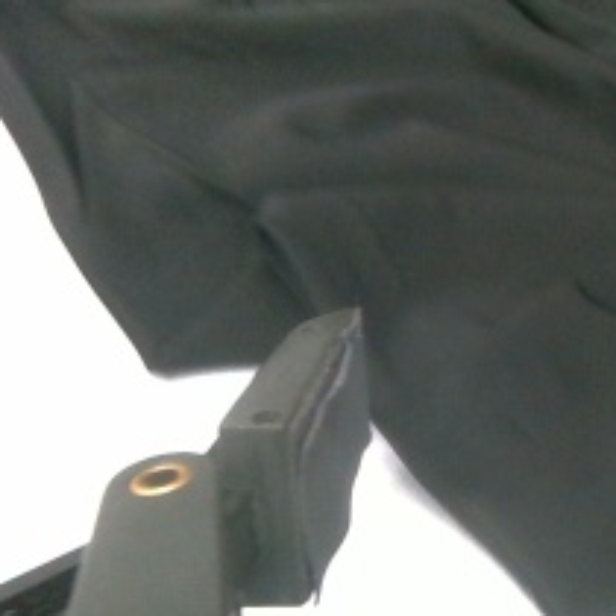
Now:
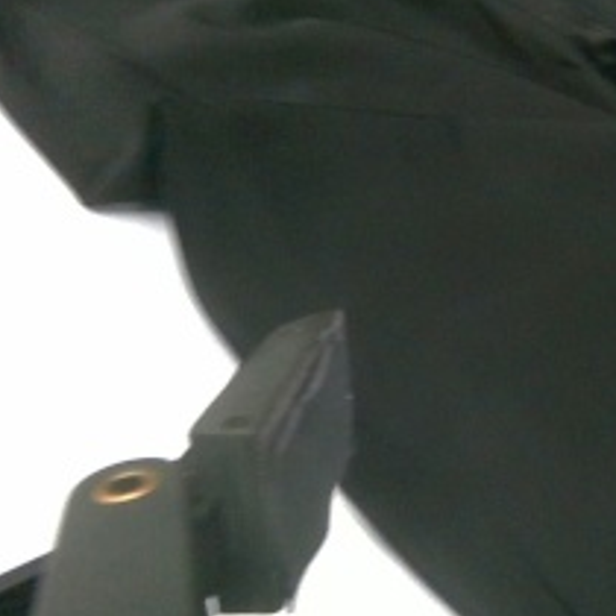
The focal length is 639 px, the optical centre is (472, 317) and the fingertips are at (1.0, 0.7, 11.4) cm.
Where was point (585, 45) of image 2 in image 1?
out of view
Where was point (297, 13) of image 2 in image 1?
[413, 115]
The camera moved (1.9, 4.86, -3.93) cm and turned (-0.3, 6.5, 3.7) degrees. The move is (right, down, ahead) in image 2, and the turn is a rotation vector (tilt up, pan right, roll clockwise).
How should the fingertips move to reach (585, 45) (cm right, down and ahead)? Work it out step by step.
Same point in image 1: out of view, so can't triangulate
Depth by eye ≈ 26.9 cm
Right of the camera = (x - centre x) * depth / focal length = (585 - 472) * 26.9 / 639 = 4.8 cm
Down from the camera = (y - centre y) * depth / focal length = (45 - 317) * 26.9 / 639 = -11.5 cm
Offset = (right, down, depth) - fingertips = (4.8, -11.5, 26.9) - (1.0, 0.7, 11.4) = (3.8, -12.2, 15.5) cm
Between the fingers? no
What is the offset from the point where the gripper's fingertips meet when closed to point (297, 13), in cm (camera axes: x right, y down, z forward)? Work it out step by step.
Same point in image 1: (413, 115)
Lens distortion: small
With the camera's turn undone = (413, 115) rotated by (0.3, -6.5, -3.7) degrees = (325, 114)
Shift in y = 114 - 13 = 101 px
Pixels from centre = 114 - 317 = -203 px
Depth = (focal length * move down - pixels from centre * move ahead) / shift = (639 * 4.86 - (-203) * (-3.93)) / 101 = (3105.54 - 797.79) / 101 = 2307.75 / 101 = 22.8 cm
Right of the camera = (x - centre x) * depth / focal length = (297 - 472) * 22.8 / 639 = -6.2 cm
Down from the camera = (y - centre y) * depth / focal length = (13 - 317) * 22.8 / 639 = -10.8 cm
Offset = (right, down, depth) - fingertips = (-6.2, -10.8, 22.8) - (1.0, 0.7, 11.4) = (-7.2, -11.5, 11.4) cm
Between the fingers? no
